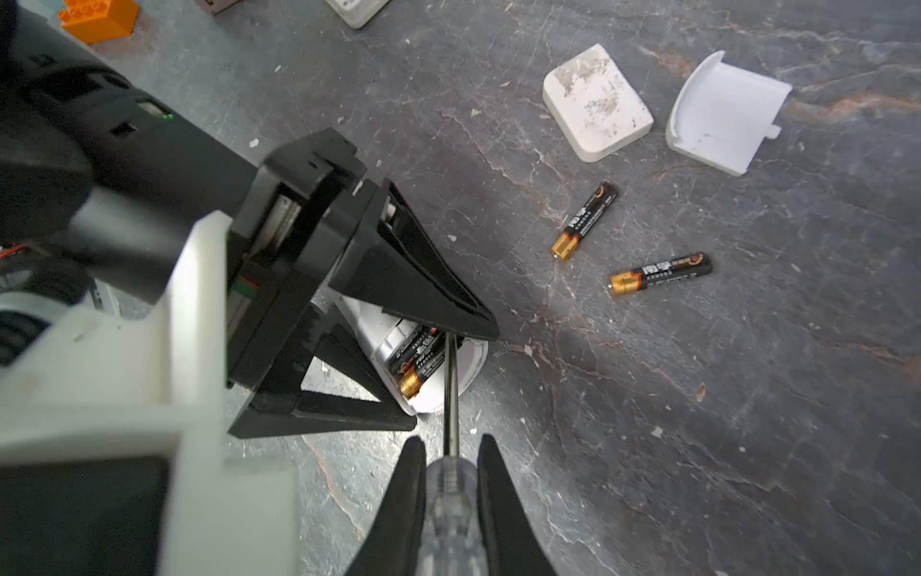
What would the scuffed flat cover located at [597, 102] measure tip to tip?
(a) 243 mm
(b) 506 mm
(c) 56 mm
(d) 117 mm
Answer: c
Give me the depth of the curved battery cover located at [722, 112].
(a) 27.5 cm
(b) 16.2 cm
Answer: b
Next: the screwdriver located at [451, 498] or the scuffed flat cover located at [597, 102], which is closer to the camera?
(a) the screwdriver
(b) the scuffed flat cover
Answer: a
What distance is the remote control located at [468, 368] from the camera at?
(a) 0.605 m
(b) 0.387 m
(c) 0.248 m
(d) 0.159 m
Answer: d
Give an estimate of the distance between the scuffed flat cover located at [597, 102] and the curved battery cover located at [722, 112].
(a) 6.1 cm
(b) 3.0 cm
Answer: a
